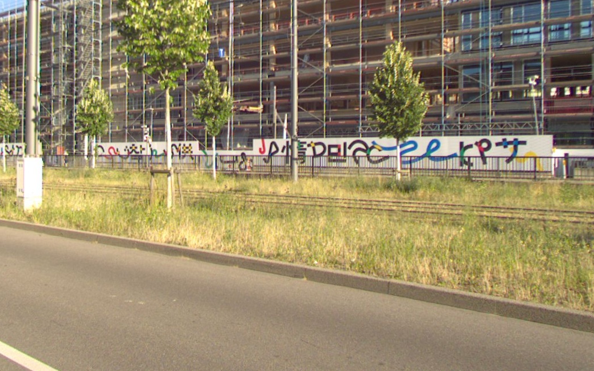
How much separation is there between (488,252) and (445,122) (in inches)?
1437

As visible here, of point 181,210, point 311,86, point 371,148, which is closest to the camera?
point 181,210

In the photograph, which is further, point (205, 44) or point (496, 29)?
point (496, 29)

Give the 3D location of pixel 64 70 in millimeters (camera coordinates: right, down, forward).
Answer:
(-28392, -13749, 65885)

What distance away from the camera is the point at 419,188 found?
23633mm

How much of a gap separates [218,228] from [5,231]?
4115 mm

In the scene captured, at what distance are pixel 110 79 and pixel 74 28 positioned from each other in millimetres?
7613

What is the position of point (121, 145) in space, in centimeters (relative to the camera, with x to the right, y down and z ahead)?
(-1815, -395, 5699)

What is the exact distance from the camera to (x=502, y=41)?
43.0m

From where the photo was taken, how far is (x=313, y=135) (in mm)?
49454

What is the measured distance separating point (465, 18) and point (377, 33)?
30.0 feet

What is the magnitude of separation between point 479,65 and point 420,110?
20.7 meters

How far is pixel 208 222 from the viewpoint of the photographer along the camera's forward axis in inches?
441

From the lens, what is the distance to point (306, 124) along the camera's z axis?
1910 inches

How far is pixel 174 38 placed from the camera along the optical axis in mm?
11345

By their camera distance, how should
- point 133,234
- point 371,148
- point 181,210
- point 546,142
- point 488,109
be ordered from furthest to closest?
point 488,109 → point 371,148 → point 546,142 → point 181,210 → point 133,234

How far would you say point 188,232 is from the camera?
346 inches

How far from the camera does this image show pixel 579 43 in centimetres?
4102

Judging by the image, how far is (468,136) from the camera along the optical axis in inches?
1475

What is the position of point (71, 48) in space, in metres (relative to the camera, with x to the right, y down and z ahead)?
(-26.17, -15.55, 62.62)

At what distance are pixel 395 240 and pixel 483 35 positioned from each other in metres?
35.7

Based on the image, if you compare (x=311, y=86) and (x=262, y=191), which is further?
(x=311, y=86)

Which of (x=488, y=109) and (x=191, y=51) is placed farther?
(x=488, y=109)
